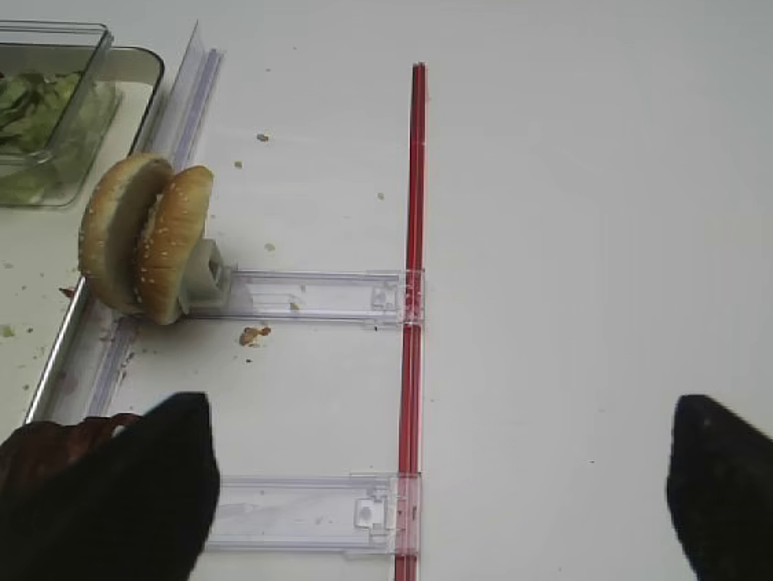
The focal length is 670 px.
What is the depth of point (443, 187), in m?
0.444
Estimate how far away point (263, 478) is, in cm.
34.6
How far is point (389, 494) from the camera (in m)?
0.341
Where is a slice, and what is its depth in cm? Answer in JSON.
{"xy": [114, 218], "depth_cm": 32.6}
